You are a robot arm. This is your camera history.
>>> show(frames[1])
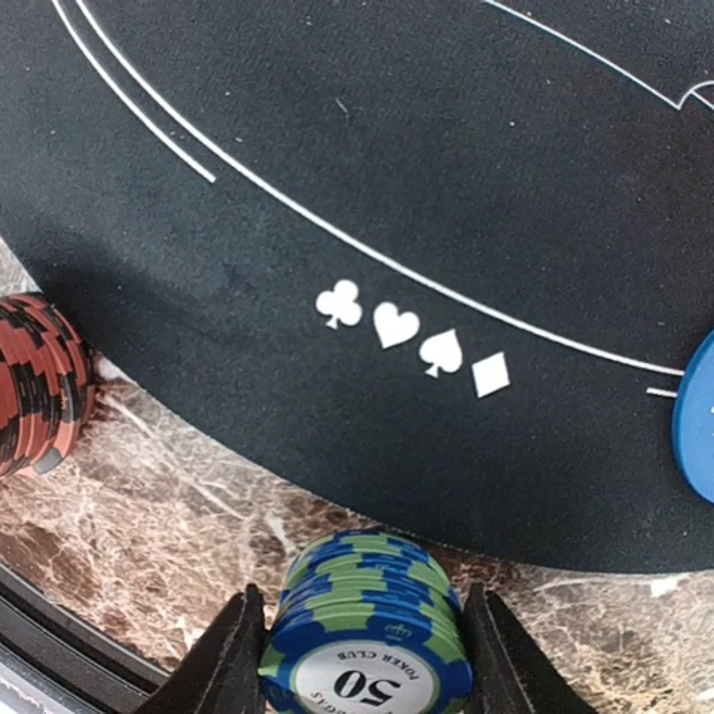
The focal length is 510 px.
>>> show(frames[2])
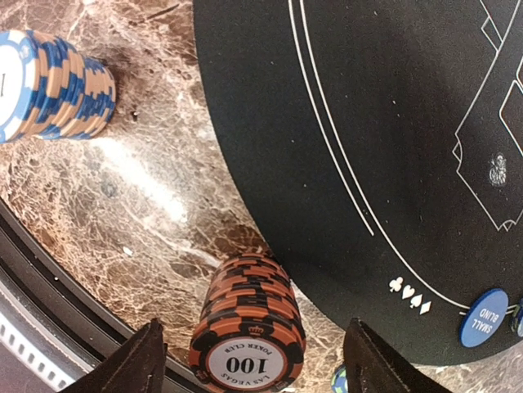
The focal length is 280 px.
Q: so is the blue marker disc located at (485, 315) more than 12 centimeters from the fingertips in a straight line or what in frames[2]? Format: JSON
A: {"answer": true}
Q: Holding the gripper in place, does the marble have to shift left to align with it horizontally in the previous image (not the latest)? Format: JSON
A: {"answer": false}
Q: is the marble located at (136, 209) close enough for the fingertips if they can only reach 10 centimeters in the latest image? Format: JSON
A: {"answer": true}
